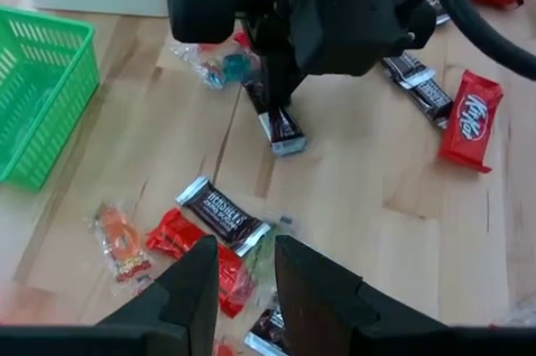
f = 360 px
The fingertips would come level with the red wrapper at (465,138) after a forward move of 0.188 metres.
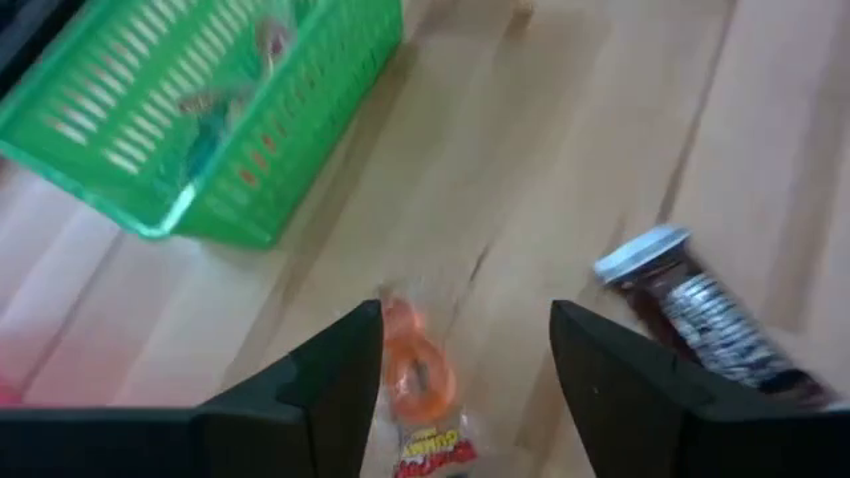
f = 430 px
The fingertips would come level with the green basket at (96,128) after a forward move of 0.099 metres.
